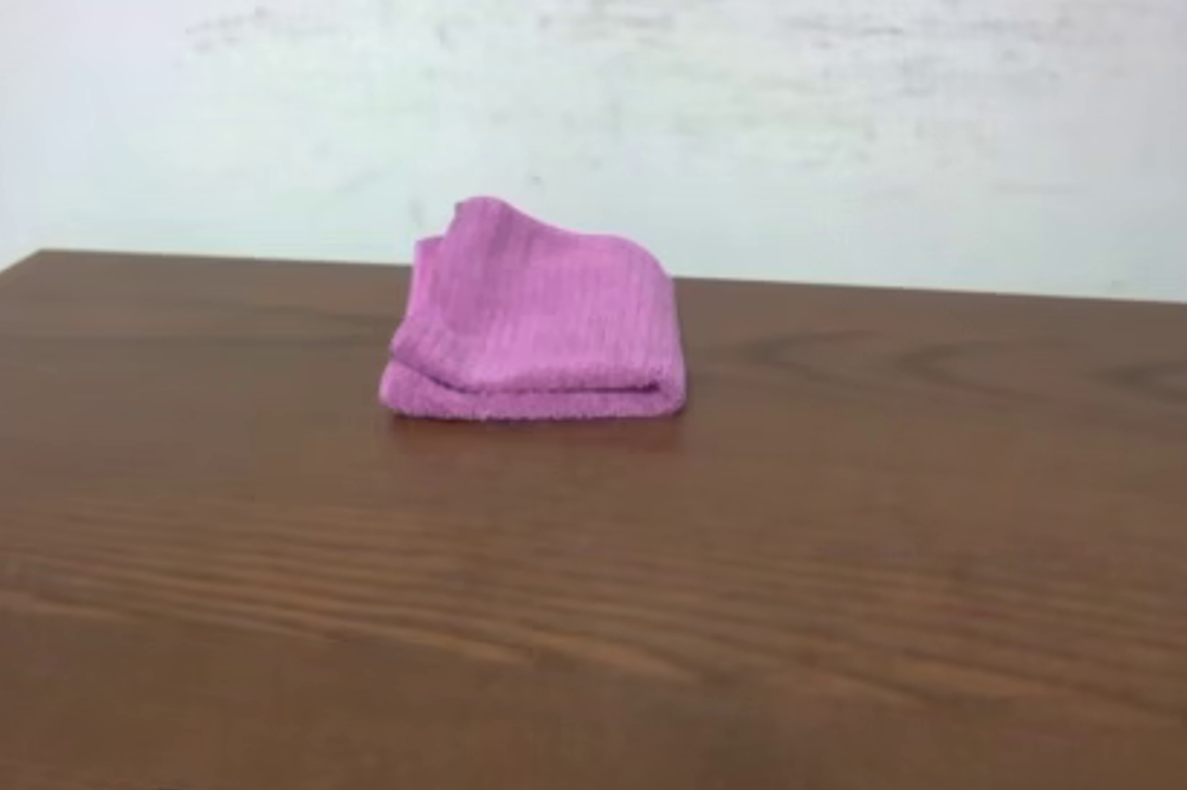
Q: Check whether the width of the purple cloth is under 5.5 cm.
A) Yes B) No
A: B
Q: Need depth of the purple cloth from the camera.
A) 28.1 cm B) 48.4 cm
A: B
